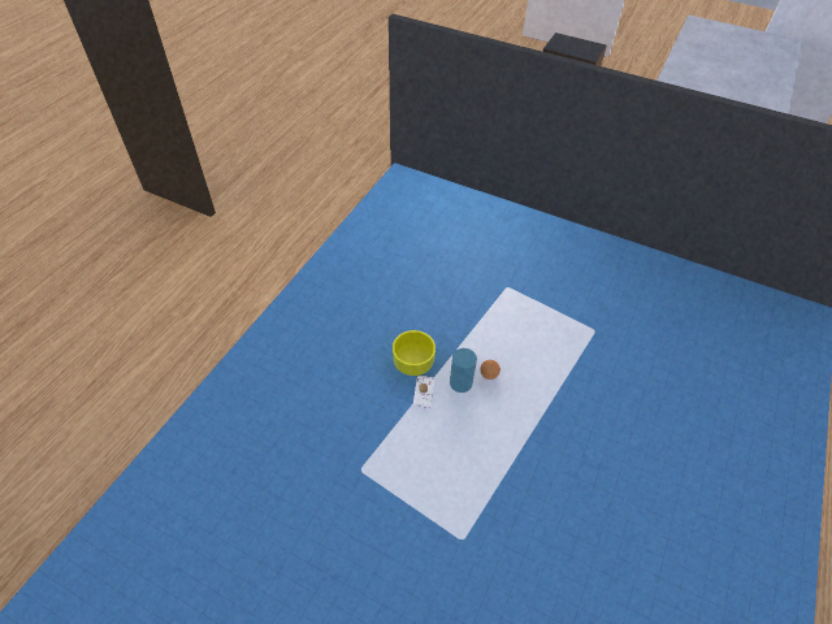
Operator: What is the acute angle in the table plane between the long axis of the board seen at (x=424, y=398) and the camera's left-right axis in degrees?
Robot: 82 deg
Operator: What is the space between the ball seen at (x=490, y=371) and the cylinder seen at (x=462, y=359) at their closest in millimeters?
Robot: 17 millimeters
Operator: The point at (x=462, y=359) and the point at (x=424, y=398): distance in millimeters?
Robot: 110 millimeters
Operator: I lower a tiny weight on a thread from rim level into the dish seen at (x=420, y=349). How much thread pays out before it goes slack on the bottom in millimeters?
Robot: 34 millimeters
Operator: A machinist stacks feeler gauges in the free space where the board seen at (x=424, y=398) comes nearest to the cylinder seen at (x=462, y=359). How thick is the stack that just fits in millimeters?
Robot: 30 millimeters
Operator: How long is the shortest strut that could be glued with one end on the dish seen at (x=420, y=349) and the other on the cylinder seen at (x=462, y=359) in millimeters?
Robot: 43 millimeters
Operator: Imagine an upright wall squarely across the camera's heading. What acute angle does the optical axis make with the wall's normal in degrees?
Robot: 51 deg
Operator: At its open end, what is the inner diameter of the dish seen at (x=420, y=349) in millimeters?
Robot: 78 millimeters
